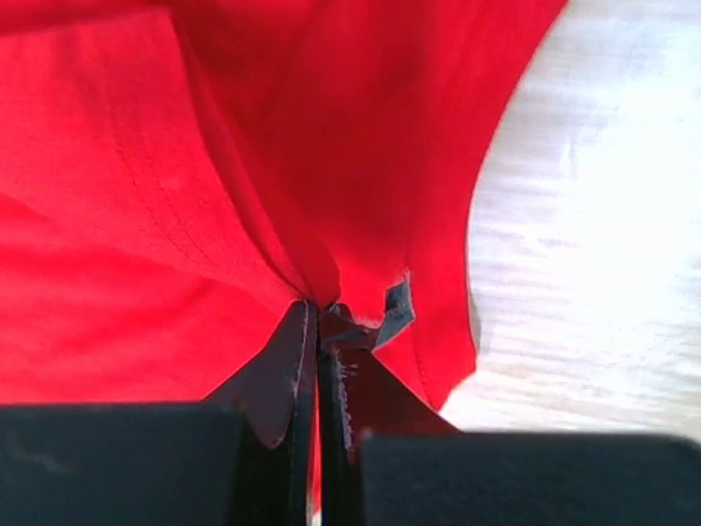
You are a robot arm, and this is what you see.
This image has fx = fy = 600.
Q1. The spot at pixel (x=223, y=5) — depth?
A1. 17.6 centimeters

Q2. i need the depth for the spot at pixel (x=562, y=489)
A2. 3.3 centimeters

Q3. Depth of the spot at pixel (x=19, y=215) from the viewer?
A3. 22.5 centimeters

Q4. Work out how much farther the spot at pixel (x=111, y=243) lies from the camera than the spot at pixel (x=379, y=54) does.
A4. 3.7 centimeters

